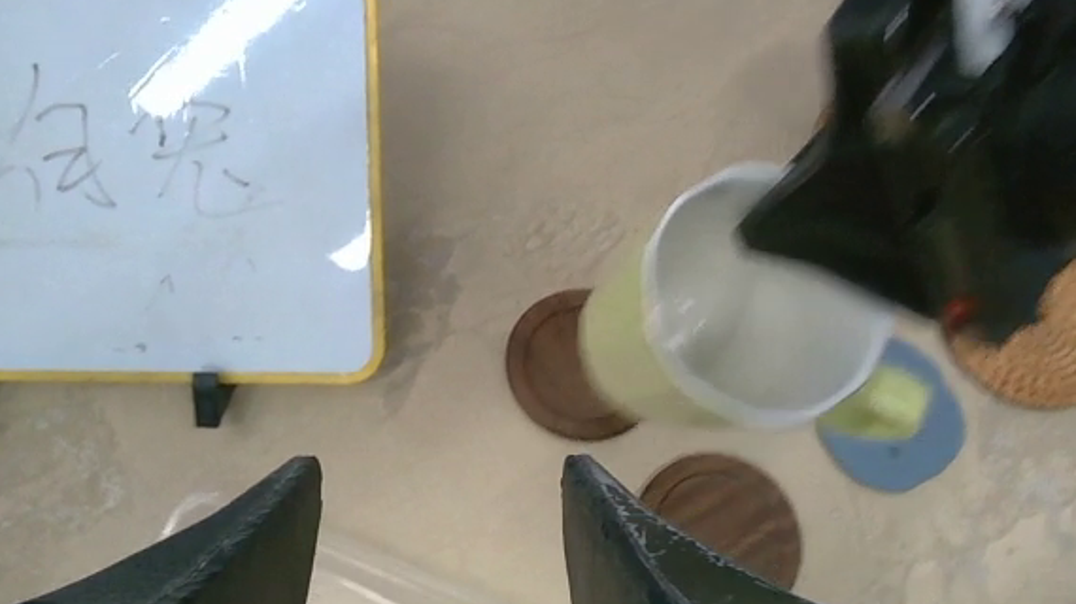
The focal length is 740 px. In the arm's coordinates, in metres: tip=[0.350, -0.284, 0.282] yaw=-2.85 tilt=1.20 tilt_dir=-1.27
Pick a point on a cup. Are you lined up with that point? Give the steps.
Cup: pixel (771, 352)
Spot straight below the gripper: (470, 572)
Error right in the image ≈ 0.105 m
Error up in the image ≈ 0.056 m
Image right, in the arm's axes = (cos(yaw), sin(yaw)) = (cos(-2.85), sin(-2.85)) = (-0.958, -0.287)
Image up, in the arm's axes = (-sin(yaw), cos(yaw)) = (0.287, -0.958)
Move = error right × image right + error up × image up = 0.105 × (-0.958, -0.287) + 0.056 × (0.287, -0.958) = (-0.085, -0.084) m
Target = tip + move = (0.350, -0.284) + (-0.085, -0.084) = (0.265, -0.368) m
Distance to move = √((-0.085)² + (-0.084)²) = 0.120 m
Lined up (within 0.02 m)? 0.120 ≥ 0.02, so no
